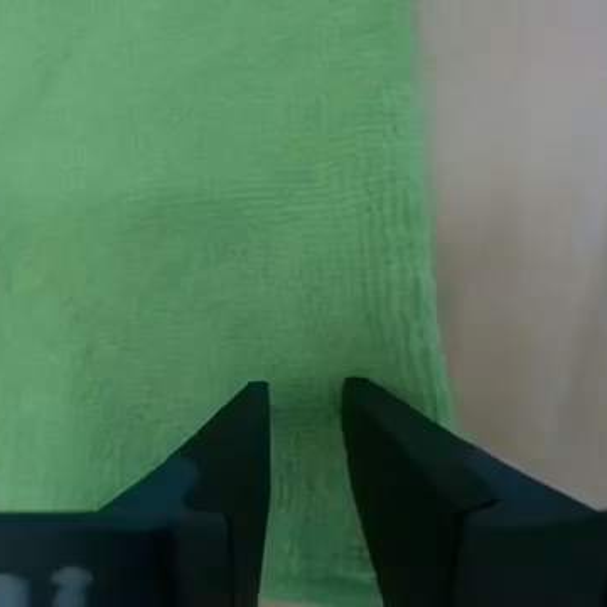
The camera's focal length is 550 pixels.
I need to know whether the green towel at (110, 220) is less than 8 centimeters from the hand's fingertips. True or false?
True.
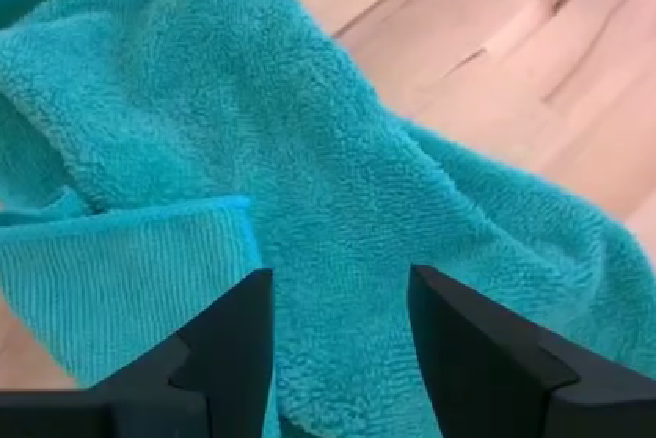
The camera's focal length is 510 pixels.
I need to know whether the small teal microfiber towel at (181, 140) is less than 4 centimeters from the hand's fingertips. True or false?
False.
